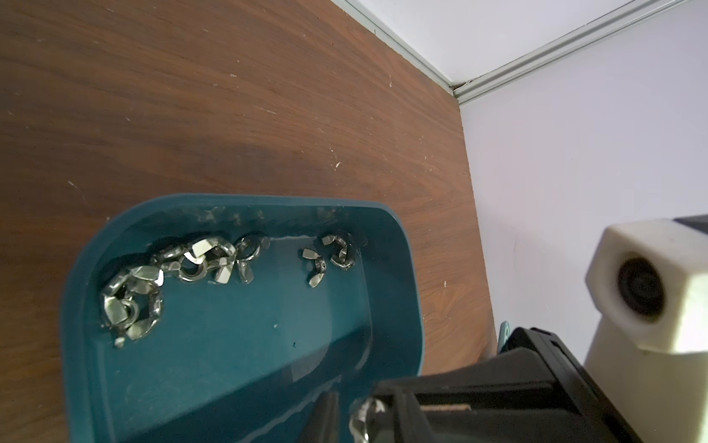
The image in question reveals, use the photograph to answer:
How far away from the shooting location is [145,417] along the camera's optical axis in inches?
6.34

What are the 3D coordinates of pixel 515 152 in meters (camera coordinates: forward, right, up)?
(0.639, 0.365, 0.143)

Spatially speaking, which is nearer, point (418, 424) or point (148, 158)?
point (418, 424)

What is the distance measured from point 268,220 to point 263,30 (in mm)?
187

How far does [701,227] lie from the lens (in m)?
0.09

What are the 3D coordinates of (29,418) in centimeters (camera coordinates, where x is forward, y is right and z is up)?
(13.4, -15.2, -8.6)

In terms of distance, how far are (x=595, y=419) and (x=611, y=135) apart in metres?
0.63

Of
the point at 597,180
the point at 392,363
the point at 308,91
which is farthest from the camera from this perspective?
the point at 597,180

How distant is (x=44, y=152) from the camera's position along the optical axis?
15.8cm

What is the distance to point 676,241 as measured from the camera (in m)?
0.09

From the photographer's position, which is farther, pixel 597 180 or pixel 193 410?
pixel 597 180

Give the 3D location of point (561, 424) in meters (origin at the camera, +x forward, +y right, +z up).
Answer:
(0.102, 0.079, -0.072)

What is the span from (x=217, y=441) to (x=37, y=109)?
0.678ft

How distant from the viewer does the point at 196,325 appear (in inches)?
7.45

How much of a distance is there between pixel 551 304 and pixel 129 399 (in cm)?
69.4

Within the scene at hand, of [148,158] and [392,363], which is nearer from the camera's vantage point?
[148,158]

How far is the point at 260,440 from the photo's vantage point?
0.653 feet

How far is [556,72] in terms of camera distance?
0.60 metres

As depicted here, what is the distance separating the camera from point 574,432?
0.10m

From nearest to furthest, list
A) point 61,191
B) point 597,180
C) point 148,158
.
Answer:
point 61,191
point 148,158
point 597,180

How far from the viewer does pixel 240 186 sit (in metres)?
0.23

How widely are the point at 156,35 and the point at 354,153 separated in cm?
20.6

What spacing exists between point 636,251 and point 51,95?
27.8 centimetres
